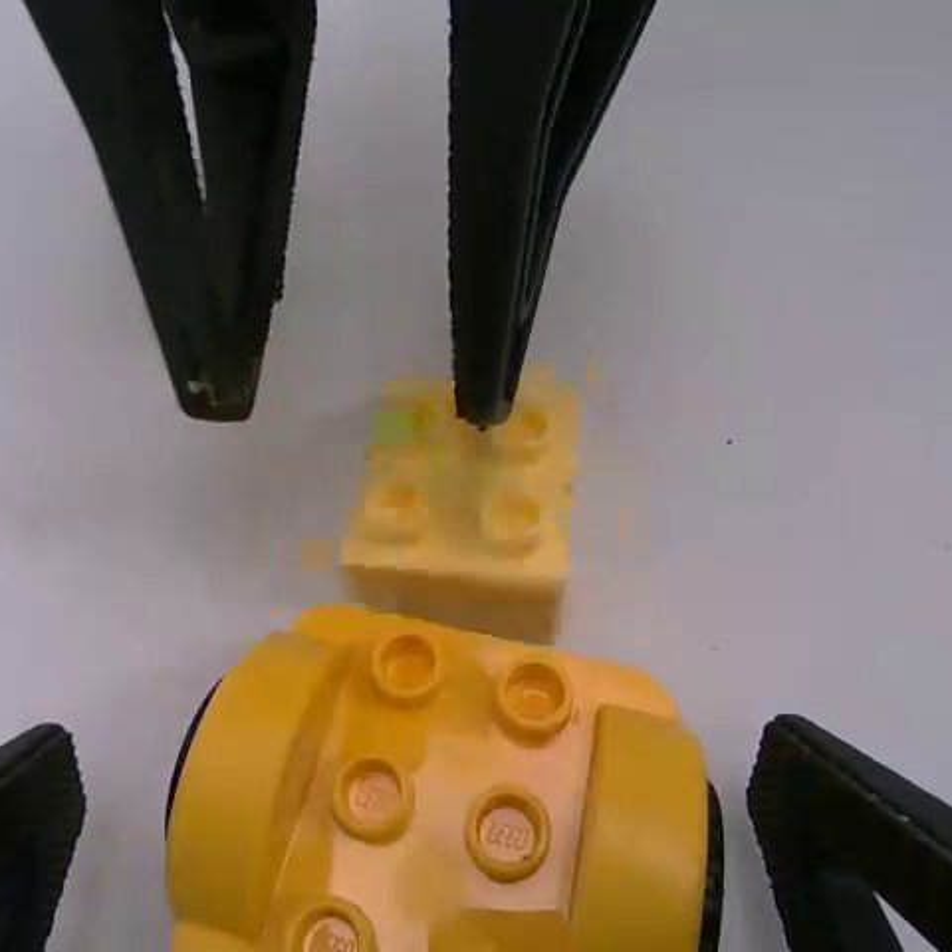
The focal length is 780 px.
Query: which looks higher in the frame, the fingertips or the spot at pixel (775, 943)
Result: The fingertips.
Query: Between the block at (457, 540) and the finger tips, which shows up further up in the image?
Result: The block at (457, 540).
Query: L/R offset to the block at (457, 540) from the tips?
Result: Right: 0.006 meters.
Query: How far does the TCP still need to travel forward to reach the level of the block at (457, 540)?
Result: Approx. 0.025 meters.
